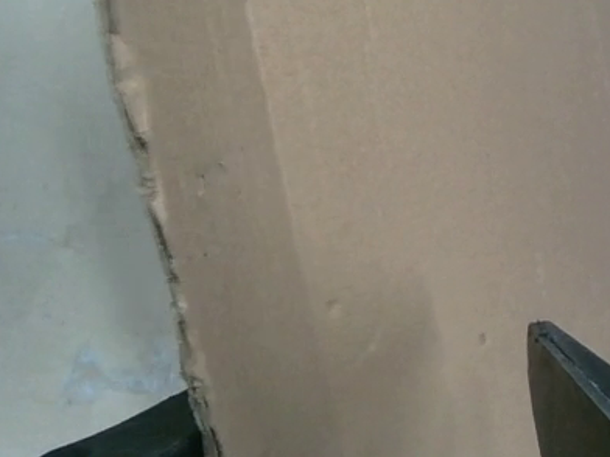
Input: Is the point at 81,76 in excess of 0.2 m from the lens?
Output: yes
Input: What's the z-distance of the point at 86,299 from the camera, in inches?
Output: 15.6
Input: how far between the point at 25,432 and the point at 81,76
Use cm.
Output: 19.1
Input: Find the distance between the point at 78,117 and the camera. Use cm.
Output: 39.5
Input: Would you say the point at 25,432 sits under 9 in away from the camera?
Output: no
